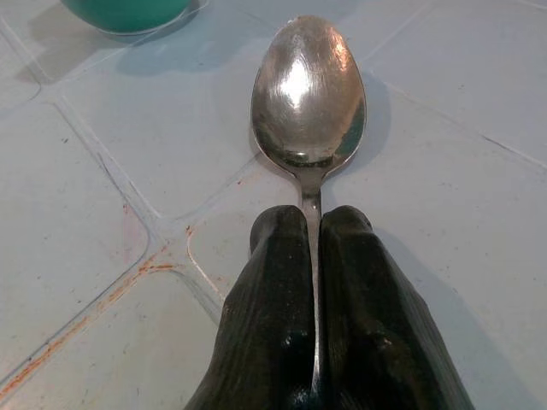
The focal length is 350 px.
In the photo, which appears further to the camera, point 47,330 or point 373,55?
point 373,55

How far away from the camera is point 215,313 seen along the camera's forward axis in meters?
0.093

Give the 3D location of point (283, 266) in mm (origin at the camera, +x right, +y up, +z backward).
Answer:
(2, -14, -71)

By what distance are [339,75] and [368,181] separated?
3.9 centimetres

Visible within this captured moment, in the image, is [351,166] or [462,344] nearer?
[462,344]

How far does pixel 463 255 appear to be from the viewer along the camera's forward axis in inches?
3.83

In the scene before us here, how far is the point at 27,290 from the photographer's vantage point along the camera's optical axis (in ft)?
0.326

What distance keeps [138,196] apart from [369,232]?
0.253ft

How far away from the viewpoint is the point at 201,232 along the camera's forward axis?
10.8cm

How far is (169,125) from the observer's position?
135 mm

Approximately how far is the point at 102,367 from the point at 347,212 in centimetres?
7.7

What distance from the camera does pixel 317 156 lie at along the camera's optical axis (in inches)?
4.71

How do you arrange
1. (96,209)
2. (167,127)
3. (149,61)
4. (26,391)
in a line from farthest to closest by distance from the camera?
(149,61), (167,127), (96,209), (26,391)

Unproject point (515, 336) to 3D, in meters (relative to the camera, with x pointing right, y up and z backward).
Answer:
(0.061, -0.035, -0.085)

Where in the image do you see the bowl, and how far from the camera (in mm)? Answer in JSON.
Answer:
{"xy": [308, 90], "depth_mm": 118}

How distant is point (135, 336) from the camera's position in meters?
0.090

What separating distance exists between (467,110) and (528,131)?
21 millimetres

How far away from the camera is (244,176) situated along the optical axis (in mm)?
118
